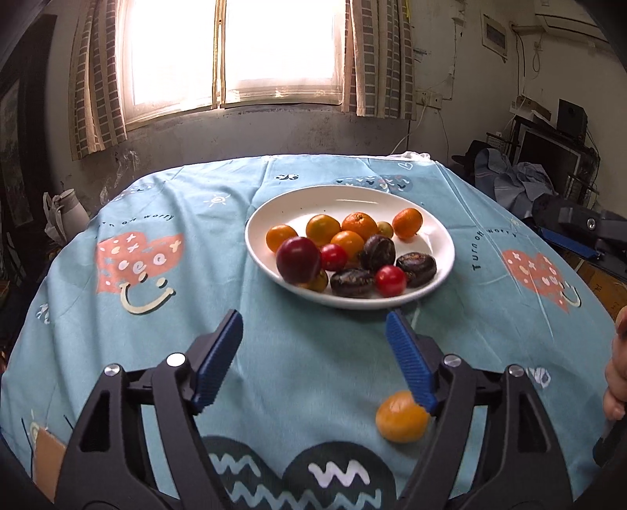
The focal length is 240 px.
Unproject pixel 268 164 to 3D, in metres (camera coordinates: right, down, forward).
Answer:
(-0.113, -0.211, 0.564)

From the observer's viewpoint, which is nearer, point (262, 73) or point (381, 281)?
point (381, 281)

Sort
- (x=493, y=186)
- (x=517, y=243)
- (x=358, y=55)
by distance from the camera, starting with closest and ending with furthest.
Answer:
1. (x=517, y=243)
2. (x=358, y=55)
3. (x=493, y=186)

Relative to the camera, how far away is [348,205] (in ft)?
1.225

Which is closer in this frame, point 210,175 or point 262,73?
point 210,175

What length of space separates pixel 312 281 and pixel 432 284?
0.111 m

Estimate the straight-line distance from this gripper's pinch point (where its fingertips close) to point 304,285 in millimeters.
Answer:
80

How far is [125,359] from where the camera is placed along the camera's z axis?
0.489ft

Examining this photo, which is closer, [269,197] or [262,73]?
[269,197]

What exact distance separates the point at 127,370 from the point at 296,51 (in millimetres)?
1166

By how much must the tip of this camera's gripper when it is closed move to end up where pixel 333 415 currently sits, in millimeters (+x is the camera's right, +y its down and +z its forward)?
(14, 84, 12)

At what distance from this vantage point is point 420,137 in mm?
1065

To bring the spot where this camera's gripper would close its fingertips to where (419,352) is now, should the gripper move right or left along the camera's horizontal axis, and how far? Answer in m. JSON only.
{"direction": "right", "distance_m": 0.039}

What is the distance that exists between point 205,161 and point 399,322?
1113 millimetres

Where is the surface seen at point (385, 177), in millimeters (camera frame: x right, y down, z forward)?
(146, -147, 461)

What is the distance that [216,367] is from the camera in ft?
0.247

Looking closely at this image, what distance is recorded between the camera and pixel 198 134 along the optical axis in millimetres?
895

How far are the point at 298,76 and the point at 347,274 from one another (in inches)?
39.87

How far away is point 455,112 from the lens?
1.010 meters

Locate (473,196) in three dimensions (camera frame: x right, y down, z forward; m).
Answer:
(0.349, -0.116, 0.435)

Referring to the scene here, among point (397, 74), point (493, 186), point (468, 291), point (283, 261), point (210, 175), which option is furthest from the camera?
point (493, 186)

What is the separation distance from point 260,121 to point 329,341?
3.292ft

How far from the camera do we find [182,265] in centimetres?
25.3

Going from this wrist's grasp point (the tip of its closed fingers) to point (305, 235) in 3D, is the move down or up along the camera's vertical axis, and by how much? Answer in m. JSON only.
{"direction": "up", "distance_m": 0.052}

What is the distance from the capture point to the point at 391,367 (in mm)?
174

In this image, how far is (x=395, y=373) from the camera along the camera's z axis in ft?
0.555

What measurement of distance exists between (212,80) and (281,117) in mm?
359
